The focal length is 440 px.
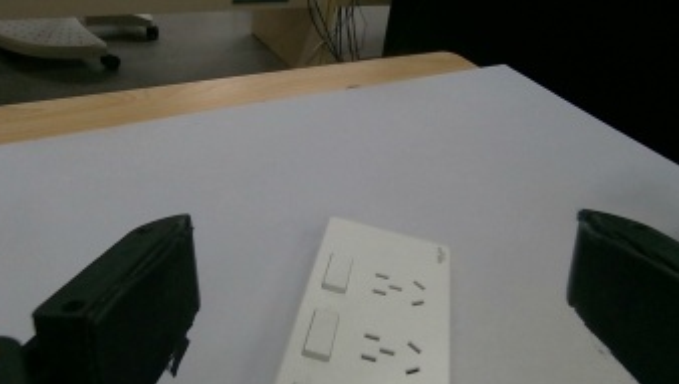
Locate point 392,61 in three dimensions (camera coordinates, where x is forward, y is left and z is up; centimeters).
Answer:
(63.6, -7.7, 18.8)

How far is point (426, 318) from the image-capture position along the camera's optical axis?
0.247 metres

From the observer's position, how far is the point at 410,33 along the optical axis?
1.377m

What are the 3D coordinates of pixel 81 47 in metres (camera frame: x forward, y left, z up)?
(1.562, 0.922, 0.516)

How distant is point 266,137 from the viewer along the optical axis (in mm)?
402

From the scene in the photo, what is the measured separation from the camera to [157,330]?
76 mm

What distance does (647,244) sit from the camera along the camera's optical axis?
0.075 m

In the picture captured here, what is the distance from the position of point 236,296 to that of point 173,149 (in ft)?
0.525

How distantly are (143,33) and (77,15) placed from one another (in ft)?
2.342

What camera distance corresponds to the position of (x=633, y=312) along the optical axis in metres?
0.075

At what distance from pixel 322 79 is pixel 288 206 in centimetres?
26.7

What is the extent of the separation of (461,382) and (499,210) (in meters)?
0.177

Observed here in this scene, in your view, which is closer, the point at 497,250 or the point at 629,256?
the point at 629,256

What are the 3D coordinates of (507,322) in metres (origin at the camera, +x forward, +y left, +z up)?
(0.286, -0.111, -0.087)

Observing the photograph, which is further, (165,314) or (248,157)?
(248,157)

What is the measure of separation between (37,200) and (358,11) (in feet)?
5.159

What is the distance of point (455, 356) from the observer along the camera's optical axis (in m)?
0.259

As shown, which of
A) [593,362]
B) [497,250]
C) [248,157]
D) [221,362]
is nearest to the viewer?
[221,362]

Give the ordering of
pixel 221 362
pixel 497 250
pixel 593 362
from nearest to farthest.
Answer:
pixel 221 362, pixel 593 362, pixel 497 250

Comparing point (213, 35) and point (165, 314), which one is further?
point (213, 35)

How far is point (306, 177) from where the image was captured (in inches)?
14.47

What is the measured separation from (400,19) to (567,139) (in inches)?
40.31

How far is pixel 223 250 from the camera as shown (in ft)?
0.958
